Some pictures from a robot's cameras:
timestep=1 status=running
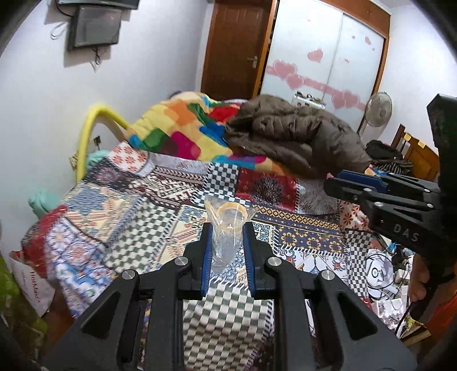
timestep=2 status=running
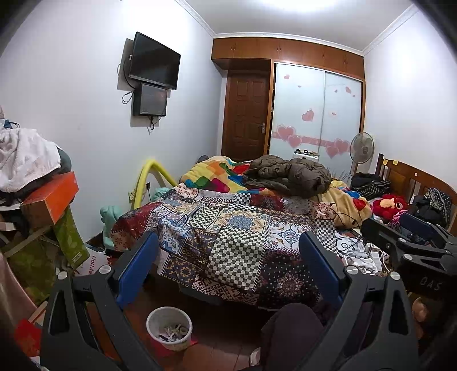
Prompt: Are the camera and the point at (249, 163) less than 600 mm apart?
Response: No.

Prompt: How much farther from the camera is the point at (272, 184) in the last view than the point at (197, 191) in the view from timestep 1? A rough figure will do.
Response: 532 mm.

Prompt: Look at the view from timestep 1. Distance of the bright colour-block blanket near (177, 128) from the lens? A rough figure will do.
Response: 644 mm.

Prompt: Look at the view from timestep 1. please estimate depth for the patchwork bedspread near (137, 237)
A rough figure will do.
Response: 336 mm.

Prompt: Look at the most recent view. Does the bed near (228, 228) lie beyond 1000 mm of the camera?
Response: No.

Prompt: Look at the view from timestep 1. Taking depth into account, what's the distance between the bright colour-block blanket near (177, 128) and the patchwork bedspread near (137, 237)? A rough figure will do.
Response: 454 mm.

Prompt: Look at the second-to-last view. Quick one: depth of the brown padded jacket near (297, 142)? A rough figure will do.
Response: 510 mm.

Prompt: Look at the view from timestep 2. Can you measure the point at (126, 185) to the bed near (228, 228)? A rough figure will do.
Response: 1088 mm.

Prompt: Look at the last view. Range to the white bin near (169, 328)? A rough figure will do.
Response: 564 mm.

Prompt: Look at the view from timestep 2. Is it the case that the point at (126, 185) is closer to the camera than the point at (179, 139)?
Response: Yes.

